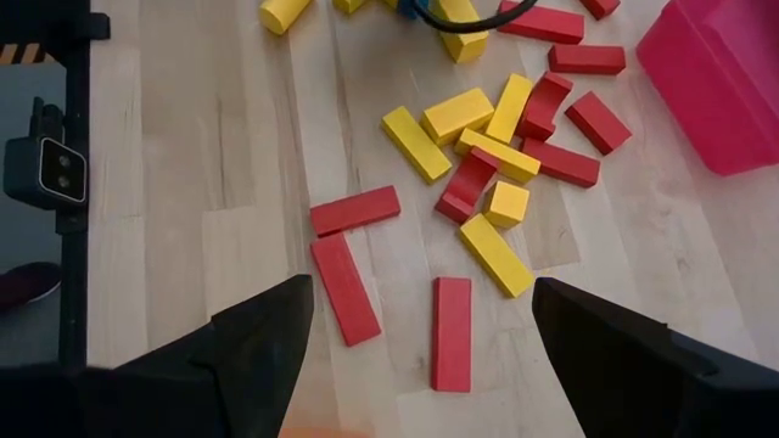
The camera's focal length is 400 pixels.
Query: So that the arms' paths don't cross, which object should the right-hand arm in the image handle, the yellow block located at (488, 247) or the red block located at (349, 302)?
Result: The yellow block
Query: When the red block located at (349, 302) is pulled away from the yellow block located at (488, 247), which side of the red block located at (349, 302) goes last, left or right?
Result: Right
